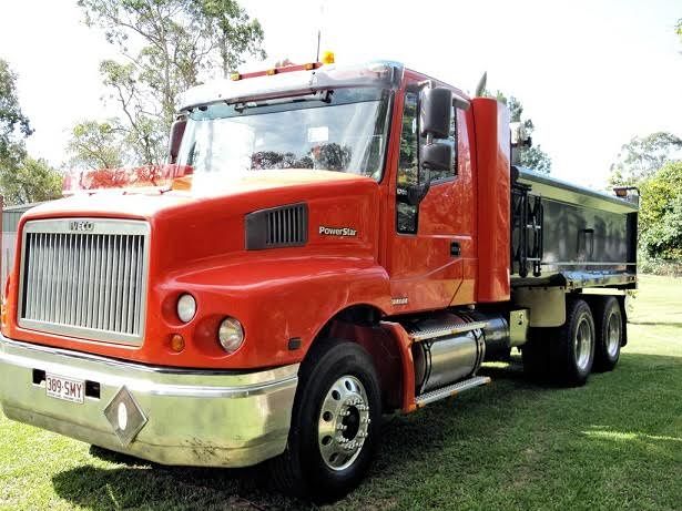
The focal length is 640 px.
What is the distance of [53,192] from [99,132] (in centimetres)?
1841

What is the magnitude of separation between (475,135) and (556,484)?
311 cm

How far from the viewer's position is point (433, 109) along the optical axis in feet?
14.9

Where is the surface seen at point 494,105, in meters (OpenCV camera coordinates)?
(1.42, -1.39, 5.98)

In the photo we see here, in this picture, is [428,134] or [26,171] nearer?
[428,134]

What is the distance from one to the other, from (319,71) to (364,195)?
42.3 inches

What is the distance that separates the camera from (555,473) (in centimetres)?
456

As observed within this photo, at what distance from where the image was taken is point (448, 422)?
5863 millimetres

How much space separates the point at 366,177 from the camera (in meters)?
4.53

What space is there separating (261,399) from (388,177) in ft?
6.55

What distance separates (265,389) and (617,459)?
3.04m

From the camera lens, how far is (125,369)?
3.44 metres

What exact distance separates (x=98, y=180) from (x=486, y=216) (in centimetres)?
336

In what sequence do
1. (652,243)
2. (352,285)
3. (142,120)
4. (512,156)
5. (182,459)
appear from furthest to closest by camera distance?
(652,243) → (142,120) → (512,156) → (352,285) → (182,459)

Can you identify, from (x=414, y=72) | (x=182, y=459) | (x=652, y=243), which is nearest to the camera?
(x=182, y=459)

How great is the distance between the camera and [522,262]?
6.79 m

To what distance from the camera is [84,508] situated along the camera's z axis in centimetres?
386

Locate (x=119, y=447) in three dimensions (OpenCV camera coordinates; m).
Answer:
(-1.20, 1.04, 3.49)

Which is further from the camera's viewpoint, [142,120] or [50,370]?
[142,120]

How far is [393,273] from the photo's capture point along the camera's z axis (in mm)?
4770

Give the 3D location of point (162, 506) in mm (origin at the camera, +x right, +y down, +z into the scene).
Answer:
(-1084, 1522, 3898)

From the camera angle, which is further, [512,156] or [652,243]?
[652,243]

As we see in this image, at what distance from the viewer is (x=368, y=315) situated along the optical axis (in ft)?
14.8
